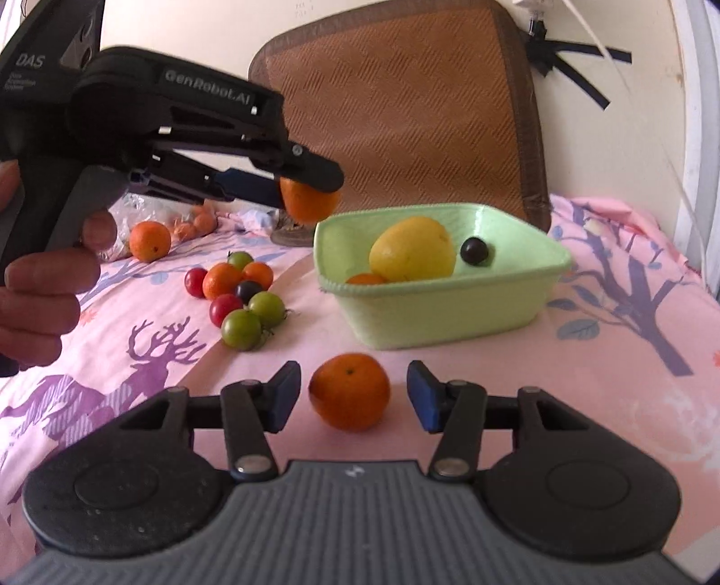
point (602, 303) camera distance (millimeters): 218
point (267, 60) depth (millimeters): 398
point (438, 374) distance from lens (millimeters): 184
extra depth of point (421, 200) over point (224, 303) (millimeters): 189
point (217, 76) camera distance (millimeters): 95
